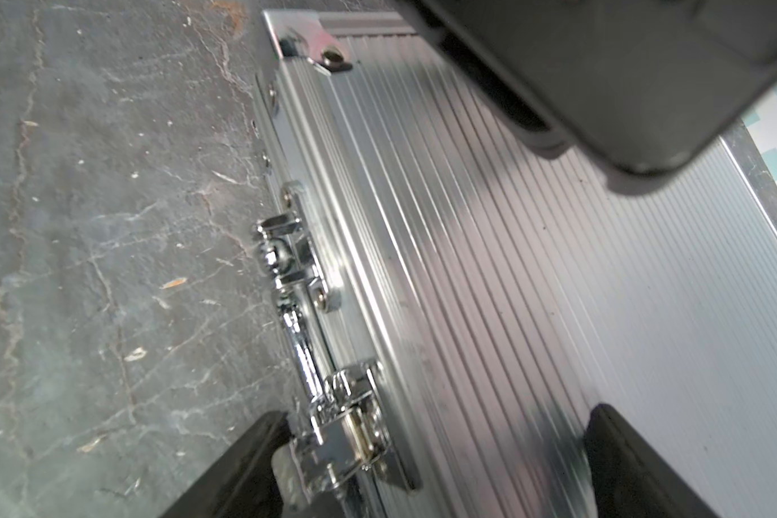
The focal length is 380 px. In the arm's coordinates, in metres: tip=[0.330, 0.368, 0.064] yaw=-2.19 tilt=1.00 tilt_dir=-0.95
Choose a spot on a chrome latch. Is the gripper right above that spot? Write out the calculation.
Chrome latch: at (346, 440)
Going straight down, the gripper lands at: (435, 441)
Error right in the image ≈ -0.021 m
Error up in the image ≈ 0.000 m
Image right, in the arm's axes = (cos(yaw), sin(yaw)) = (cos(-2.19), sin(-2.19)) = (-0.580, -0.814)
Image up, in the arm's axes = (-sin(yaw), cos(yaw)) = (0.814, -0.580)
Move = error right × image right + error up × image up = -0.021 × (-0.580, -0.814) + 0.000 × (0.814, -0.580) = (0.012, 0.017) m
Target = tip + move = (0.330, 0.368) + (0.012, 0.017) = (0.342, 0.385) m
Length of the move = √(0.012² + 0.017²) = 0.021 m
Lined up (within 0.02 m)? 0.021 ≥ 0.02, so no
